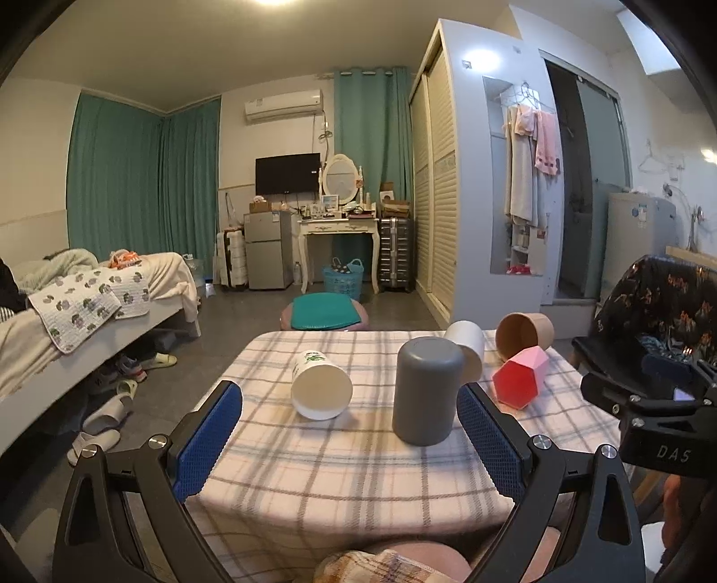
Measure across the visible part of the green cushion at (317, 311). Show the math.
True size: about 18.5 cm
Edge pixels: (292, 312), (356, 310)
Size in the image = sqrt((356 - 292)^2 + (312 - 310)^2) = 64 px
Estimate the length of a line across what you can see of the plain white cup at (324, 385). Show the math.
True size: about 6.9 cm
Edge pixels: (291, 385), (352, 385)
Size in the image = 352 - 291 = 61 px
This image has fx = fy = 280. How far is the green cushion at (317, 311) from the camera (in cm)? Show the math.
Depth = focal length * true size / size in the image = 280 * 18.5 / 64 = 80.9 cm
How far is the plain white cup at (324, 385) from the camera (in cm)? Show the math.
Depth = focal length * true size / size in the image = 280 * 6.9 / 61 = 31.7 cm
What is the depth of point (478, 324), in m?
1.48
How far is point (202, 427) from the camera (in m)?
0.07
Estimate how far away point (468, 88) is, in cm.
105.3
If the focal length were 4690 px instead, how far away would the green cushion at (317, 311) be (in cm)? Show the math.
Depth = focal length * true size / size in the image = 4690 * 18.5 / 64 = 1355.7 cm
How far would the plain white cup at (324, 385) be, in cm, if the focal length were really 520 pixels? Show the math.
Depth = focal length * true size / size in the image = 520 * 6.9 / 61 = 58.8 cm
